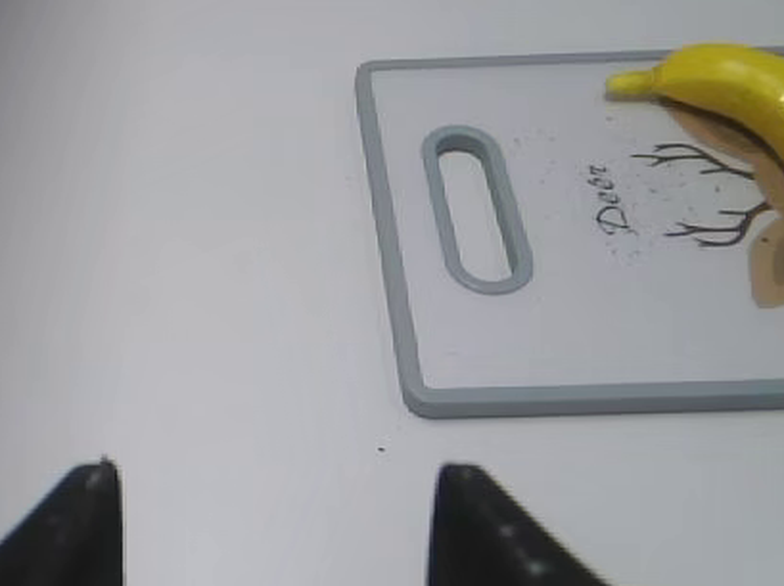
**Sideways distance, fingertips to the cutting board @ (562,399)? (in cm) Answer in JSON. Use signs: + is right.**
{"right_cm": 12.2}

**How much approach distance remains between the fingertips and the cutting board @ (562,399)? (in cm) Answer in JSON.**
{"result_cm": 24.7}

